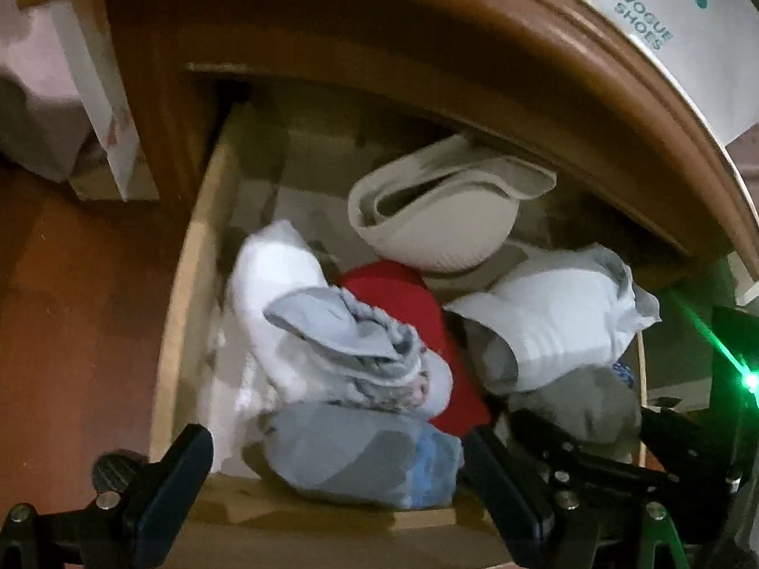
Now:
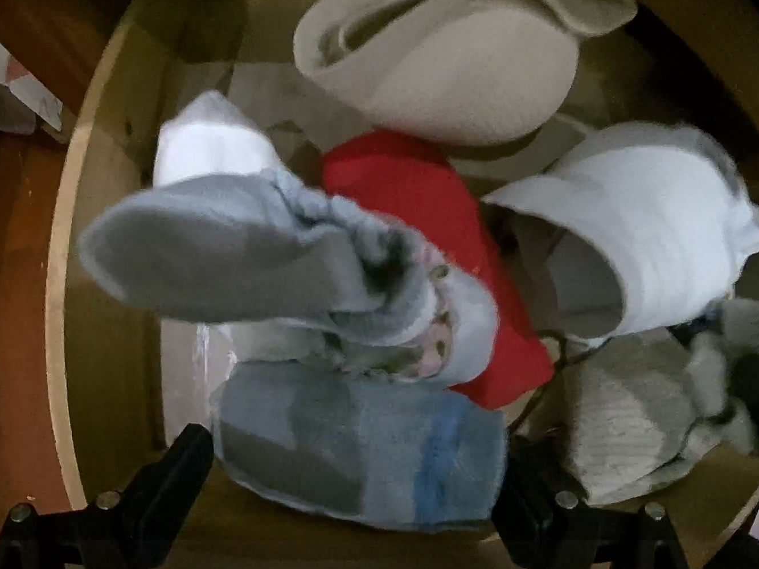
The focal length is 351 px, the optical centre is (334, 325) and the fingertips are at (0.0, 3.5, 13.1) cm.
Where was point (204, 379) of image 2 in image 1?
[243, 415]
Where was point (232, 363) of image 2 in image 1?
[271, 402]
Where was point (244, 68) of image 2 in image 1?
[285, 191]
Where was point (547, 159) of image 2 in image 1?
[489, 279]
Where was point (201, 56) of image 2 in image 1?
[256, 174]
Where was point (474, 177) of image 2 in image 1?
[439, 289]
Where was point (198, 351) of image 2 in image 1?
[241, 395]
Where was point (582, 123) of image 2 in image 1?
[526, 244]
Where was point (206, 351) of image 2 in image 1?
[249, 395]
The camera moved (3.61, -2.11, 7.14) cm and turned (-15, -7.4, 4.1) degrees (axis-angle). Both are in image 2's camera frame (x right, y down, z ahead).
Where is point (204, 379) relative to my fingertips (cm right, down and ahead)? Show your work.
Match in image 1: (243, 415)
Lens distortion: small
Corrected for the turn = (243, 415) rotated by (15, 7.4, -4.1) degrees = (295, 325)
Parallax in x = 295 - 204 = 91 px
Pixels from centre = 295 - 334 = -39 px
Depth = (focal length · move right - pixels from centre · move ahead) / parallax = (351 · 3.61 - (-39) · 7.14) / 91 = (1267.11 - (-278.46)) / 91 = 1545.57 / 91 = 17.0 cm
Right of the camera ≈ -6.7 cm
Down from the camera ≈ 2.7 cm
From the fingertips = (right, down, depth) - fingertips = (-6.7, 2.7, 17.0) - (0.0, 3.5, 13.1) = (-6.7, -0.8, 3.9) cm
Would the fingertips close on that exact spot? no
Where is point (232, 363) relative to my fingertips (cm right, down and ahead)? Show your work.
Match in image 1: (271, 402)
Lens distortion: small
Corrected for the turn = (271, 402) rotated by (15, 7.4, -4.1) degrees = (320, 311)
Parallax in x = 320 - 232 = 88 px
Pixels from centre = 320 - 334 = -14 px
Depth = (focal length · move right - pixels from centre · move ahead) / parallax = (351 · 3.61 - (-14) · 7.14) / 88 = (1267.11 - (-99.96)) / 88 = 1367.07 / 88 = 15.5 cm
Right of the camera ≈ -4.7 cm
Down from the camera ≈ 1.7 cm
From the fingertips = (right, down, depth) - fingertips = (-4.7, 1.7, 15.5) - (0.0, 3.5, 13.1) = (-4.7, -1.8, 2.4) cm
Would the fingertips close on that exact spot? no
